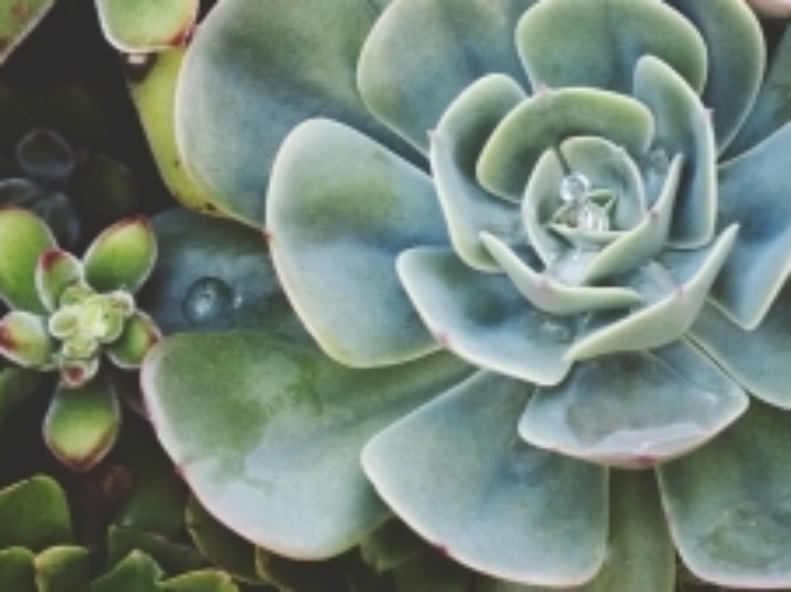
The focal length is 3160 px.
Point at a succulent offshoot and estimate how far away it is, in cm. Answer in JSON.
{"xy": [71, 320], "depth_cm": 58.8}
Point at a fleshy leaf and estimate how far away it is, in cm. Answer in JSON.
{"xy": [281, 432], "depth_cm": 58.2}
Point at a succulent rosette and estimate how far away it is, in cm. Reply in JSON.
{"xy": [551, 267], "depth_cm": 58.3}
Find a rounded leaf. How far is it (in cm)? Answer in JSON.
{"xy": [789, 499], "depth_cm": 57.8}
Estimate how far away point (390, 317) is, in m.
0.584
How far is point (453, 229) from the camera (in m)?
0.580
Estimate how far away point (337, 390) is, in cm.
59.1
